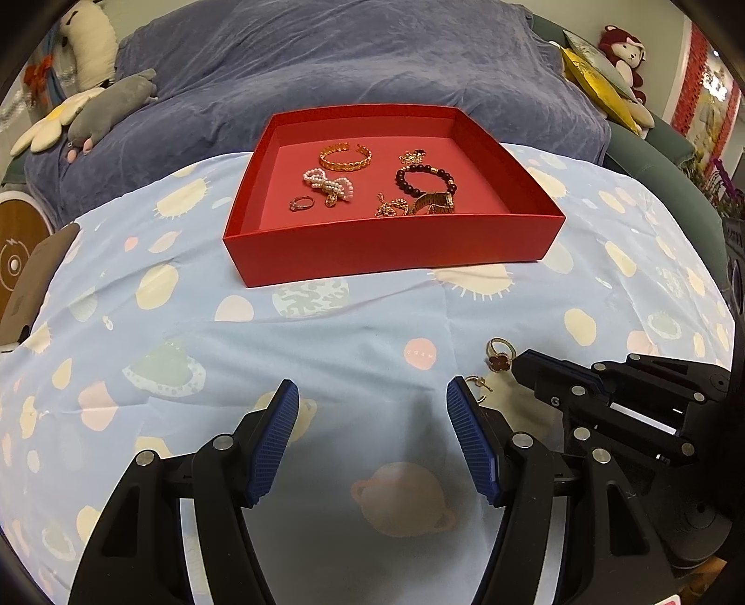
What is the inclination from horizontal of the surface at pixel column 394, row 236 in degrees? 89°
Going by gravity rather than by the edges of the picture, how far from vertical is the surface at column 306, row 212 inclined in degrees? 87°
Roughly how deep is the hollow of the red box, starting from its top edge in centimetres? 5 centimetres
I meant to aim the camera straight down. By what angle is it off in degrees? 35°
